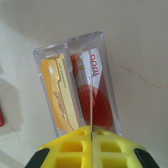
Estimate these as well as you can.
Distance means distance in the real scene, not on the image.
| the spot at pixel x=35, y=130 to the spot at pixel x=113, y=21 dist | 17.9 centimeters. |
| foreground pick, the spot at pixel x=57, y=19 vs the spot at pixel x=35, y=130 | The spot at pixel x=57, y=19. |
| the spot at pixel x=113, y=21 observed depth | 16.5 centimeters. |
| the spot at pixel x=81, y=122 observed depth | 14.0 centimeters. |
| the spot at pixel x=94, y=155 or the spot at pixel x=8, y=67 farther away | The spot at pixel x=8, y=67. |
